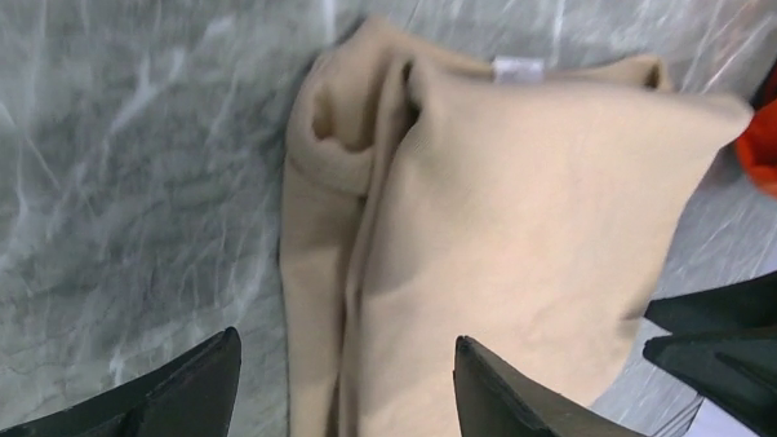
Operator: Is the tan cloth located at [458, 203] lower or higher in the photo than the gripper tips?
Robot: Higher
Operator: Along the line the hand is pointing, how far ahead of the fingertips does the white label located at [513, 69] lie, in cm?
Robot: 10.6
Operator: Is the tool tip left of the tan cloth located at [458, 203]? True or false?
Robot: True
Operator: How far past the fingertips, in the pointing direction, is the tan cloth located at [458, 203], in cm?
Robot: 4.7
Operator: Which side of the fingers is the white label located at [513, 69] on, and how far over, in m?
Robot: right by 0.061
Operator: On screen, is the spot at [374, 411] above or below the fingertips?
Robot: Below
